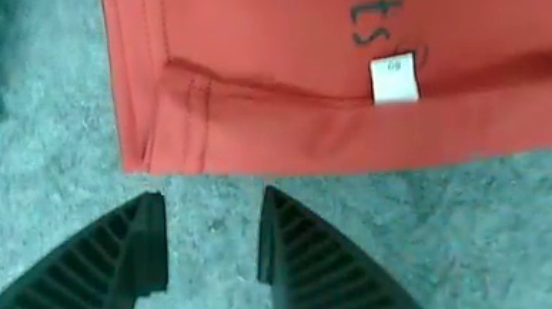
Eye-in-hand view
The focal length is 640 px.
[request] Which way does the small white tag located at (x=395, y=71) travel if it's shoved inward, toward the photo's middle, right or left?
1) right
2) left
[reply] 2
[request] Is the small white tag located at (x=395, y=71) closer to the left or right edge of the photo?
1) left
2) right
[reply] 2
